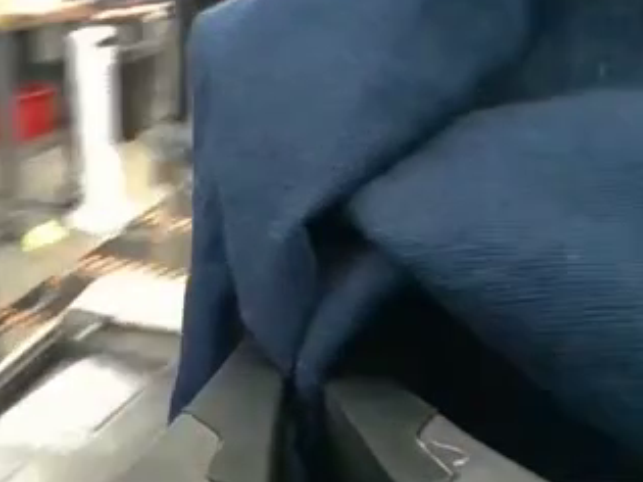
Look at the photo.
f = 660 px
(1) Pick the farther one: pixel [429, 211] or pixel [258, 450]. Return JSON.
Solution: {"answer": "pixel [429, 211]"}
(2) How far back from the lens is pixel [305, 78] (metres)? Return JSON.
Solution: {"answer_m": 0.096}
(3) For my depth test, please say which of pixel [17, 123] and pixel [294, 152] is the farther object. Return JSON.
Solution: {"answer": "pixel [17, 123]"}
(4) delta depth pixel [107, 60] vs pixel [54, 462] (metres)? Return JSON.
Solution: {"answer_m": 2.441}
